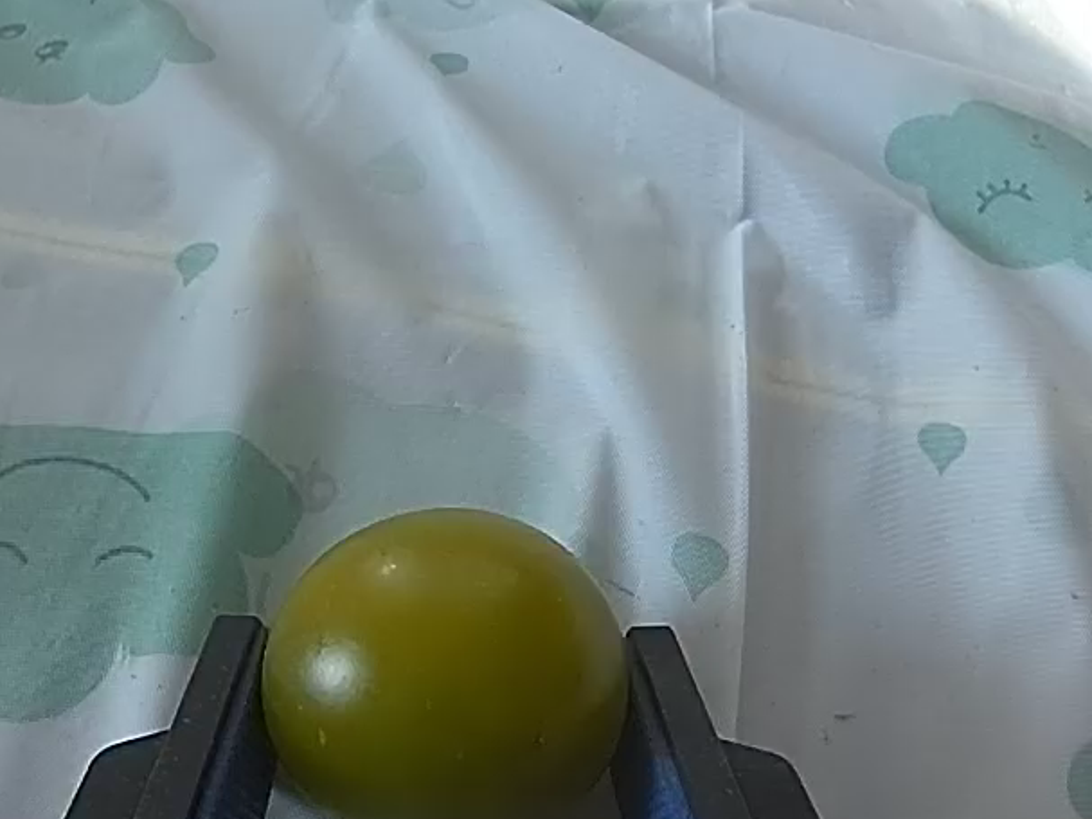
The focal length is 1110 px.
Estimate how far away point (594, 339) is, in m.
0.16
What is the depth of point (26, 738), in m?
0.12
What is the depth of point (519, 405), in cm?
15.4
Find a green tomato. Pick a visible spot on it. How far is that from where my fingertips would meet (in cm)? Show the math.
Where the fingertips would meet: at (446, 671), depth ≈ 12.9 cm
Green tomato: at (447, 677), depth ≈ 9.6 cm
Ahead = object depth − fingertip depth = 9.6 − 12.9 = -3.3 cm
Right of the fingertips ≈ 0.0 cm
Down from the fingertips ≈ -0.9 cm
Distance = √(ahead² + right² + down²) = √((-3.3)² + 0.0² + (-0.9)²) = 3.4 cm
